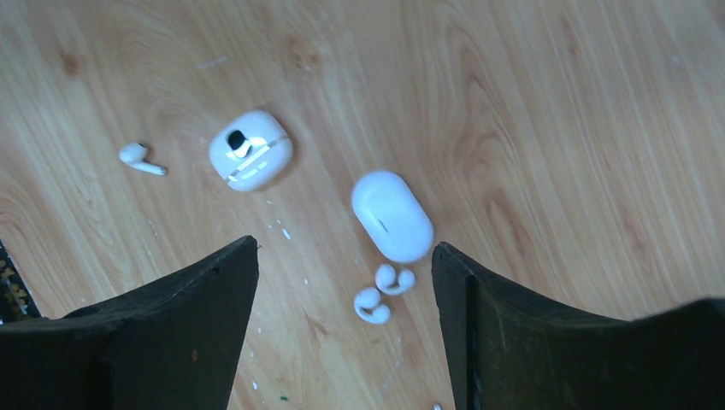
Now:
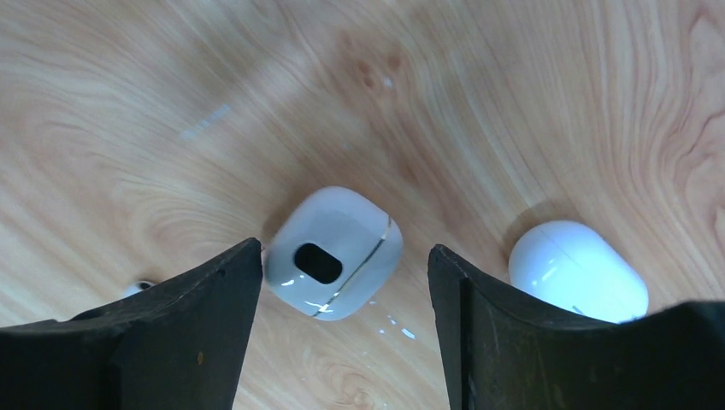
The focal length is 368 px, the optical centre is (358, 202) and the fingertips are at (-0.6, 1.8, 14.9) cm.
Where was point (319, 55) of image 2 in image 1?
[277, 45]
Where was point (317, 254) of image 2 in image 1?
[240, 137]
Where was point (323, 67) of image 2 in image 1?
[278, 51]
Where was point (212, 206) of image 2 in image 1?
[197, 109]
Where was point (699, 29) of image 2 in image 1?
[473, 85]
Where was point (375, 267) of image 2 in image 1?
[269, 160]
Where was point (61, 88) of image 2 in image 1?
[148, 26]
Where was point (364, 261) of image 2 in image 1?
[263, 150]
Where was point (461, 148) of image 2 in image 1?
[340, 116]
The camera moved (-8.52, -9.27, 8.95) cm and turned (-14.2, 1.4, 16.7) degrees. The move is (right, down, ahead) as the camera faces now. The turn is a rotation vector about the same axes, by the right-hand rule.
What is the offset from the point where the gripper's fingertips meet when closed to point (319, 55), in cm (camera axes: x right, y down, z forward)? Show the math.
Same point in image 1: (277, 45)
Lens distortion: small
Corrected for the turn = (277, 45) rotated by (14.2, -1.4, -16.7) degrees = (192, -40)
Disparity in x = 192 - 319 = -127 px
Pixels from centre = 192 - 358 = -166 px
Depth = (focal length × move right - pixels from centre × move ahead) / disparity = (368 × (-8.52) - (-166) × 8.95) / (-127) = (-3135.36 - (-1485.7)) / (-127) = -1649.66 / (-127) = 13.0 cm
Right of the camera = (x - centre x) × depth / focal length = (319 - 358) × 13.0 / 368 = -1.4 cm
Down from the camera = (y - centre y) × depth / focal length = (55 - 202) × 13.0 / 368 = -5.2 cm
From the fingertips = (right, down, depth) - fingertips = (-1.4, -5.2, 13.0) - (-0.6, 1.8, 14.9) = (-0.8, -7.0, -1.9) cm
If I closed now, would that point be between the fingertips? no
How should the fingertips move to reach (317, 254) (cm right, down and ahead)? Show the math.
Same point in image 1: (240, 137)
Lens distortion: small
Corrected for the turn = (240, 137) rotated by (14.2, -1.4, -16.7) degrees = (193, 79)
Disparity in y = 79 - 254 = -175 px
Pixels from centre = 79 - 202 = -123 px
Depth = (focal length × move down - pixels from centre × move ahead) / disparity = (368 × (-9.27) - (-123) × 8.95) / (-175) = (-3411.36 - (-1100.85)) / (-175) = -2310.51 / (-175) = 13.2 cm
Right of the camera = (x - centre x) × depth / focal length = (317 - 358) × 13.2 / 368 = -1.5 cm
Down from the camera = (y - centre y) × depth / focal length = (254 - 202) × 13.2 / 368 = 1.9 cm
From the fingertips = (right, down, depth) - fingertips = (-1.5, 1.9, 13.2) - (-0.6, 1.8, 14.9) = (-0.9, 0.1, -1.7) cm
If I closed now, would that point be between the fingertips? maybe
